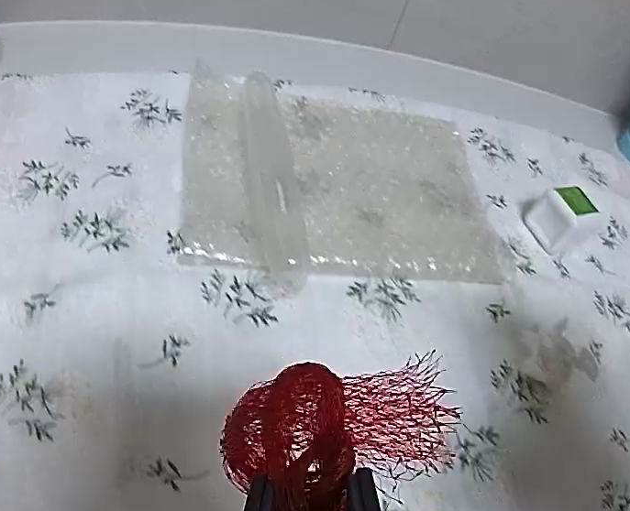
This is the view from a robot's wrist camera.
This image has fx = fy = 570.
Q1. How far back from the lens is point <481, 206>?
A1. about 43 centimeters

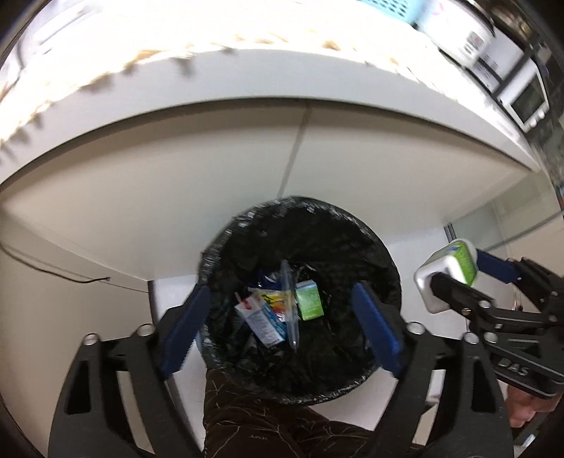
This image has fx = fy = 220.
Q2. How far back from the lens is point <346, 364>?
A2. about 26 centimeters

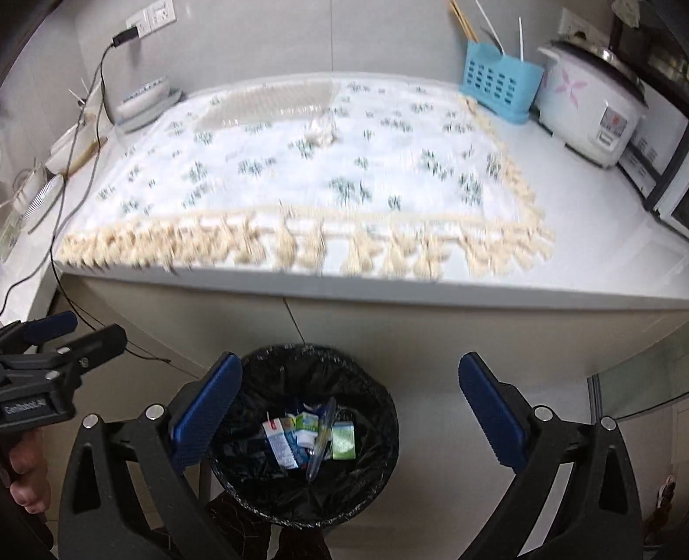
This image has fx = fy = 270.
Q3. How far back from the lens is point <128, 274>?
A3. about 23 centimeters

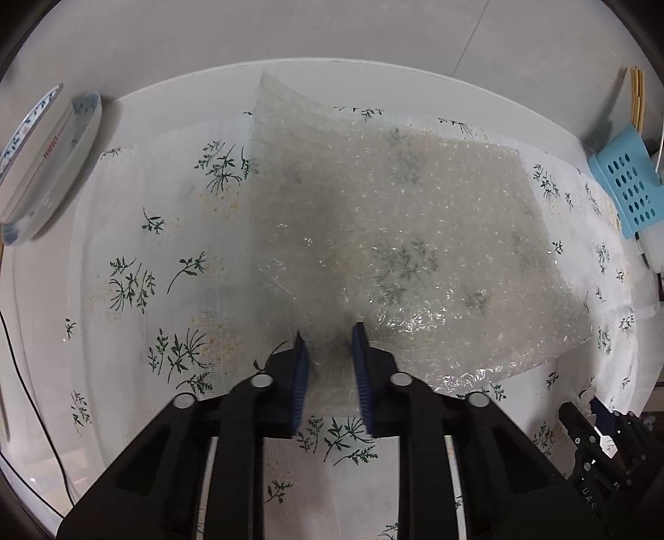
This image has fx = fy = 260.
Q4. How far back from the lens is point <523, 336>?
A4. about 14 centimeters

